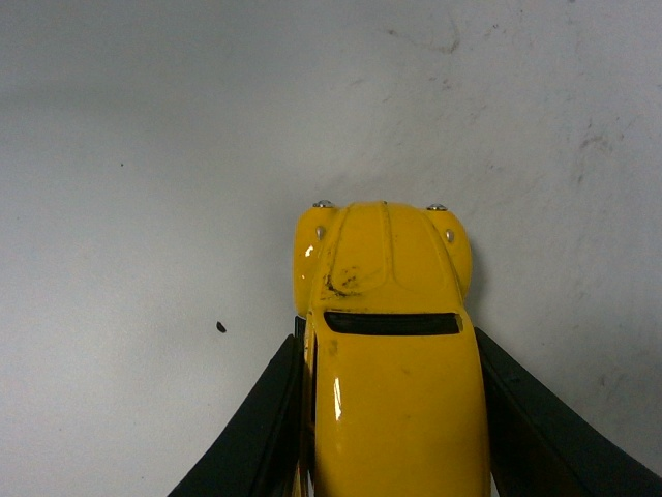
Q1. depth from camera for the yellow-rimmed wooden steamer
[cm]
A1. I'd need a view that shows the yellow-rimmed wooden steamer, and this one doesn't.

